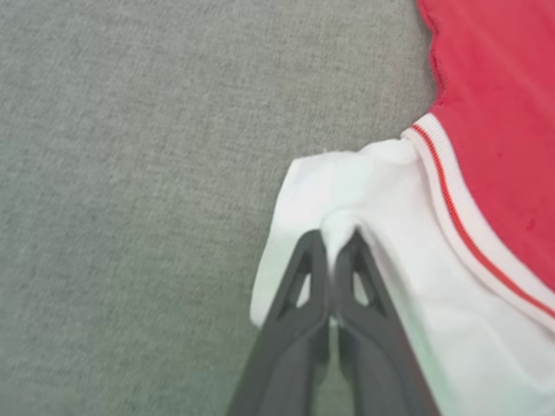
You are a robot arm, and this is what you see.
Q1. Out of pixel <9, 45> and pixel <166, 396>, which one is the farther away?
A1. I'd go with pixel <9, 45>.

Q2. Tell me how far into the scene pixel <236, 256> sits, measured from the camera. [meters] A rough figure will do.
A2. Depth: 0.17 m.

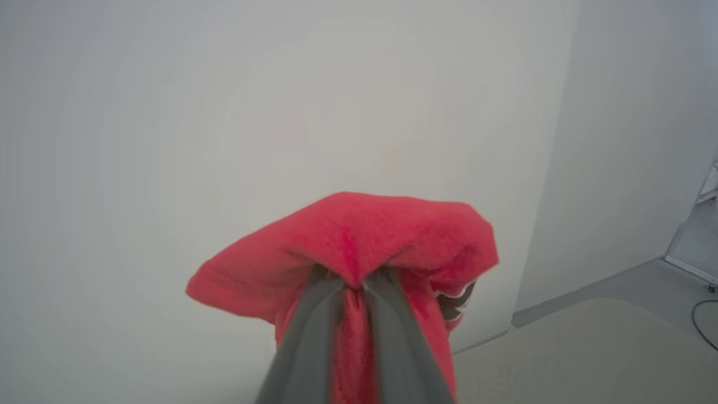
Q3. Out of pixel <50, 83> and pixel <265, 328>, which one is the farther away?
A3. I'd go with pixel <265, 328>.

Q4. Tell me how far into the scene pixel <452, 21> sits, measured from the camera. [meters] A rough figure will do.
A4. Depth: 0.41 m.

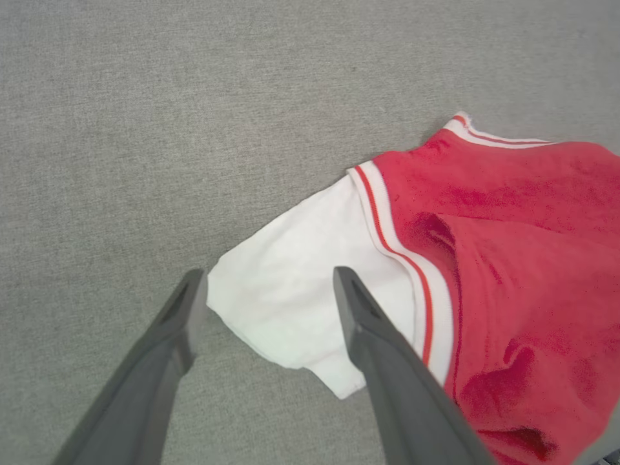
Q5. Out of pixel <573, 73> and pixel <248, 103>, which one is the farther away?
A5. I'd go with pixel <573, 73>.

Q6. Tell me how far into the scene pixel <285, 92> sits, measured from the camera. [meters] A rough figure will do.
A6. Depth: 0.21 m.

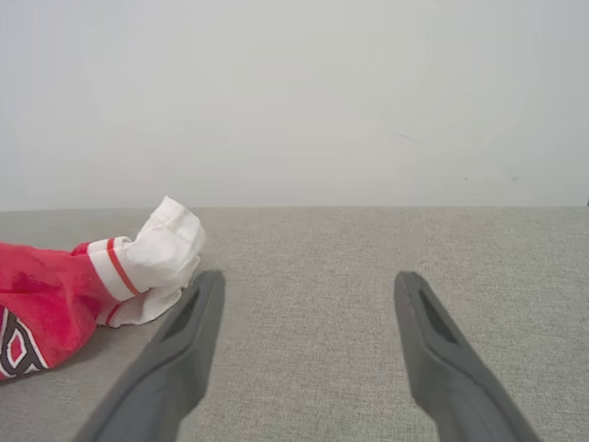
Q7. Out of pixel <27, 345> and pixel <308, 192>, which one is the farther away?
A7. I'd go with pixel <308, 192>.

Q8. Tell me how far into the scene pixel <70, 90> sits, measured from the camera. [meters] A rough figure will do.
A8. Depth: 0.68 m.

